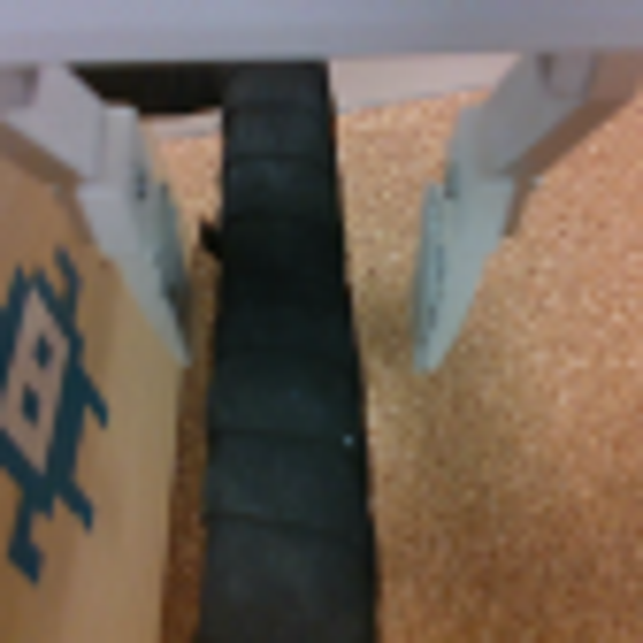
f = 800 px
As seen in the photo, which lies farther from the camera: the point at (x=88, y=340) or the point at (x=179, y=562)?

the point at (x=179, y=562)

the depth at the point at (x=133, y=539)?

26.5 cm

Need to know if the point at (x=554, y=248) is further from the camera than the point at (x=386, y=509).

yep

